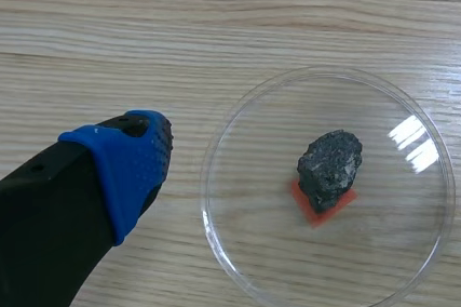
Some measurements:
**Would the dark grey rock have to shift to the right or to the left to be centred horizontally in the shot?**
left

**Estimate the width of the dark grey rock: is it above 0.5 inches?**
Yes.

